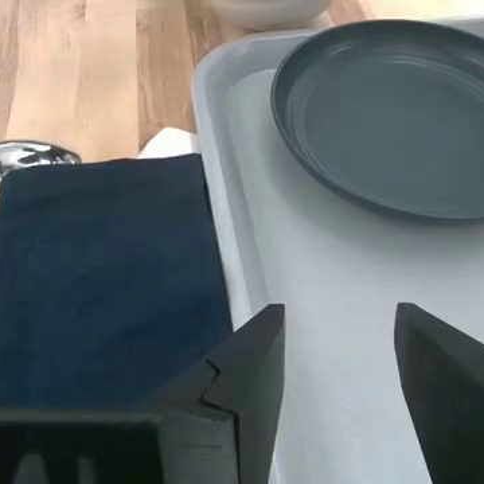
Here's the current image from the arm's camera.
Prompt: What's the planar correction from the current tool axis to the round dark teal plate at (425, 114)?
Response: Right 80 millimetres and up 32 millimetres

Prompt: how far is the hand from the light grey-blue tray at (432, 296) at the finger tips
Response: About 145 millimetres

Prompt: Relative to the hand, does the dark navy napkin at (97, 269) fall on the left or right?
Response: Left

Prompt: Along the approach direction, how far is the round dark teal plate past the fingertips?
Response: About 235 millimetres

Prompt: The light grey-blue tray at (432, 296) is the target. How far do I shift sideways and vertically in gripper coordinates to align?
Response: Right 62 millimetres and down 55 millimetres

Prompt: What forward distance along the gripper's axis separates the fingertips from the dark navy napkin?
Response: About 111 millimetres

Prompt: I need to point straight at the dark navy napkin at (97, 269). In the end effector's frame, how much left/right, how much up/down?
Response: Left 115 millimetres and down 35 millimetres

